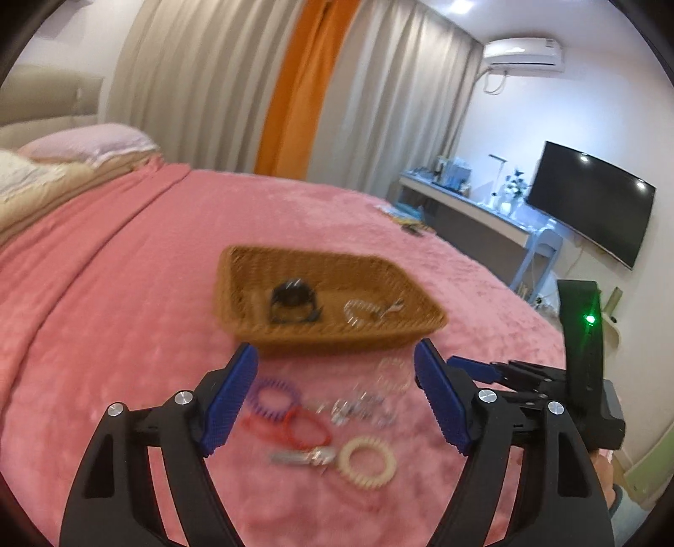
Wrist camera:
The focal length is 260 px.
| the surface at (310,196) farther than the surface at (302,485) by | 94.0 cm |
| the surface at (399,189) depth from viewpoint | 228.0 cm |
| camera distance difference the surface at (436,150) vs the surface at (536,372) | 202.0 cm |
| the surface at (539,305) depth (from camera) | 142.2 cm |
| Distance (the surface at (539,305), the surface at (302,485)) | 193.9 cm |
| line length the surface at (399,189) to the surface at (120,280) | 234.0 cm |
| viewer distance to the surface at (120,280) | 29.5 cm |
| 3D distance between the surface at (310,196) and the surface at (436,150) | 179.2 cm |
